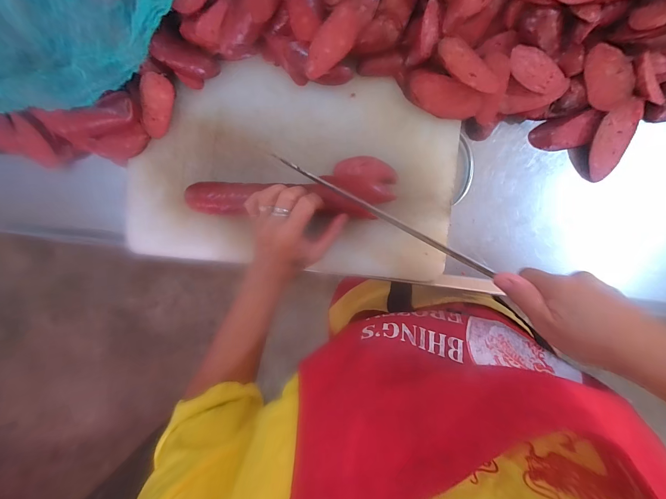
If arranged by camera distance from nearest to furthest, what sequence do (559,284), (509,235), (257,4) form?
(559,284) < (257,4) < (509,235)

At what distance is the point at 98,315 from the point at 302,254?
1.485 m

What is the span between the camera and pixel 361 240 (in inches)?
14.67

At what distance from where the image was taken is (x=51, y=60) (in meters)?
0.367

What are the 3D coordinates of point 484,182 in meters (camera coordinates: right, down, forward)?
(0.198, -0.088, 0.380)

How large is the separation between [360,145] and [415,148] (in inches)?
2.72

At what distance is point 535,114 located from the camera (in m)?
0.351

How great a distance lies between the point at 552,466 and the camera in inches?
6.58

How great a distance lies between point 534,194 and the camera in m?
0.372

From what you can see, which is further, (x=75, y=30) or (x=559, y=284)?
(x=75, y=30)

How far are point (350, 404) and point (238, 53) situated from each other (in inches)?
16.75

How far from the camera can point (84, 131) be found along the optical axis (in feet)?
1.289

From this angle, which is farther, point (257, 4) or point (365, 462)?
point (257, 4)

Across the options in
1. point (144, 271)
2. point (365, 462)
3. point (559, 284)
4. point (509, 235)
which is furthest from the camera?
point (144, 271)

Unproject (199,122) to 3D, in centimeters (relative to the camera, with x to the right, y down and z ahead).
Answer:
(-18.4, -17.6, 40.2)

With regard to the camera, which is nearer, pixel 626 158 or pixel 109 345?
pixel 626 158

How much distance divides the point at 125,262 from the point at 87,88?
1171 millimetres

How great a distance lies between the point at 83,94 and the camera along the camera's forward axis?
367mm

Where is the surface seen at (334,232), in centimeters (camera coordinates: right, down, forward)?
(0.1, -2.0, 34.2)

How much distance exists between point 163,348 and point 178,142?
1412mm

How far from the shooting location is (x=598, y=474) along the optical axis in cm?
15.9

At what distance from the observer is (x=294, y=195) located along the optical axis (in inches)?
12.23

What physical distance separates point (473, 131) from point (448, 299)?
0.221m
